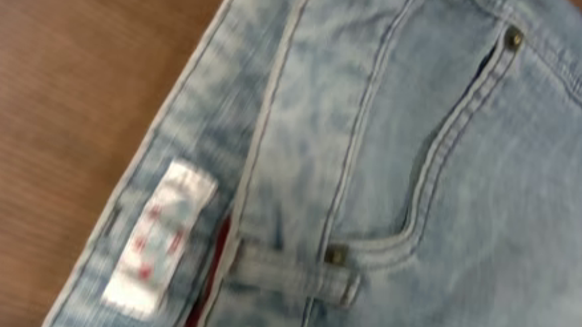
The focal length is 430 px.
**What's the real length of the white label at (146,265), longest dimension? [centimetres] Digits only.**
5.4

